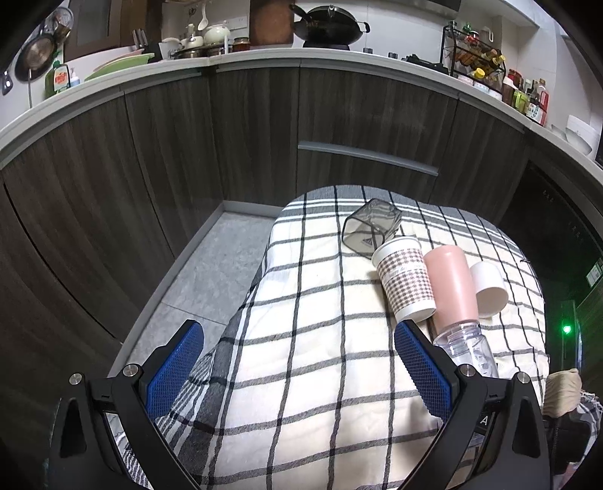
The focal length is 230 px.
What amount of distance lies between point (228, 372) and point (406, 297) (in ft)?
0.680

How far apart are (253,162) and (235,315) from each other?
0.858 meters

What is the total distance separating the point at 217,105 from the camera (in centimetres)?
78.6

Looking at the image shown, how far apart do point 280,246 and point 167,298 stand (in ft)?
2.362

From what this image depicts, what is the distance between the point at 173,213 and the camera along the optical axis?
77.8 centimetres

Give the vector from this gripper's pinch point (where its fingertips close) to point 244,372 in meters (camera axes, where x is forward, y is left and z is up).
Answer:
(0.084, 0.056, -0.086)

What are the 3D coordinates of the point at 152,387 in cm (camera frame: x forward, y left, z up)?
(5.8, 5.0, -4.5)

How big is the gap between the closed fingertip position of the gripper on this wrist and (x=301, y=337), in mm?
133

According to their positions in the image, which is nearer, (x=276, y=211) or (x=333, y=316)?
(x=333, y=316)

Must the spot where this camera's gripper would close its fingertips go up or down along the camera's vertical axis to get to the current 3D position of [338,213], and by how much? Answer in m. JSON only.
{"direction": "up", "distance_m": 0.113}

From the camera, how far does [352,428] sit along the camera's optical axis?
0.176 metres

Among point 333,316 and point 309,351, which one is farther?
point 333,316

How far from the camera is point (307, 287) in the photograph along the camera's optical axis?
0.983 ft

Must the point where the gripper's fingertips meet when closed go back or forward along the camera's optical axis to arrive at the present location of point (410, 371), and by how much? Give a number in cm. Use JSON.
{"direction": "back", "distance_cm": 4.3}

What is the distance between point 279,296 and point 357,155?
75.1 cm

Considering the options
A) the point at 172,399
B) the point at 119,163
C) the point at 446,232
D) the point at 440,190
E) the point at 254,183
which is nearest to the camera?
the point at 172,399

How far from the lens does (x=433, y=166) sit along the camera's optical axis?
77.4 cm

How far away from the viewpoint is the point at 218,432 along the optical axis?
0.512 ft

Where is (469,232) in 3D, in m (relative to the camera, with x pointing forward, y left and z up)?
(0.406, -0.370, 0.051)

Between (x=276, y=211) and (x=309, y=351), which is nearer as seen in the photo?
(x=309, y=351)

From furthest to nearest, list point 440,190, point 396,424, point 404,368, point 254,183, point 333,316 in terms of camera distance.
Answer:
point 254,183 → point 440,190 → point 333,316 → point 404,368 → point 396,424

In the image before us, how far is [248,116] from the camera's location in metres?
0.810

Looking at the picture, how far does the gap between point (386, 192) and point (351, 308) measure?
0.325m

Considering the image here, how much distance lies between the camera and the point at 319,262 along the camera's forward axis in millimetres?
332

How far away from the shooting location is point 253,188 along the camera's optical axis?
3.486 ft

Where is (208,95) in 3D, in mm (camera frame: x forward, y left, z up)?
(749, 378, 671)

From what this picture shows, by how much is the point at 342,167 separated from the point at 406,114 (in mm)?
350
